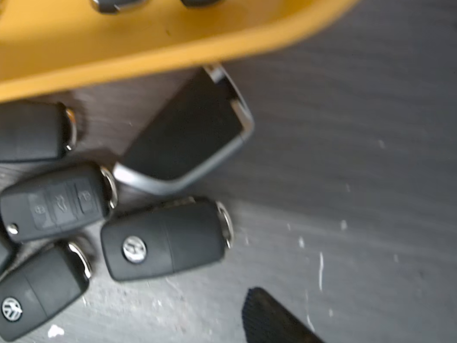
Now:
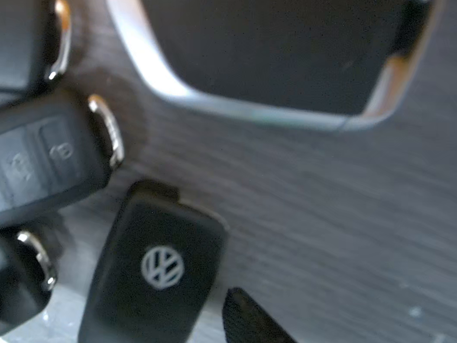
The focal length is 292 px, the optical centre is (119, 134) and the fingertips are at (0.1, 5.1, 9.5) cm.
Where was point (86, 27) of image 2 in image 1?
[84, 118]
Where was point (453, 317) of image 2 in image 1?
[322, 239]
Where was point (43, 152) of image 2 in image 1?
[75, 196]
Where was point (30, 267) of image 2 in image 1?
[75, 264]
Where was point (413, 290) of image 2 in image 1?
[295, 228]
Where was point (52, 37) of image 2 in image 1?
[66, 127]
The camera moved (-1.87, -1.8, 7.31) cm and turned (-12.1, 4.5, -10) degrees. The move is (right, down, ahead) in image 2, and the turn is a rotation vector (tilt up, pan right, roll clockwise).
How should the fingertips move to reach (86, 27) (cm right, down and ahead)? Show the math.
Match in image 1: (84, 118)
Lens distortion: small, but non-square pixels can throw off triangulation
Depth ≈ 9.2 cm
Right of the camera ≈ -1.0 cm
Down from the camera ≈ -3.1 cm
Offset = (right, down, depth) - fingertips = (-1.0, -3.1, 9.2) - (0.1, 5.1, 9.5) = (-1.1, -8.2, -0.3) cm
Would closing now pinch that exact spot? no
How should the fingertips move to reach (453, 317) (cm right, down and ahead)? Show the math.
Match in image 1: (322, 239)
Lens distortion: small
With the camera's turn undone = (322, 239) rotated by (12.1, -4.5, 10) degrees = (265, 198)
Disparity in x = 265 - 453 = -188 px
Pixels from centre = 265 - 119 = 146 px
Depth = (focal length × move right - pixels from centre × move ahead) / disparity = (292 × (-1.87) - 146 × 7.31) / (-188) = (-546.04 - 1067.26) / (-188) = -1613.3 / (-188) = 8.6 cm
Right of the camera ≈ 9.9 cm
Down from the camera ≈ 5.0 cm
Offset = (right, down, depth) - fingertips = (9.9, 5.0, 8.6) - (0.1, 5.1, 9.5) = (9.8, -0.1, -0.9) cm
Would closing now pinch that exact spot? no
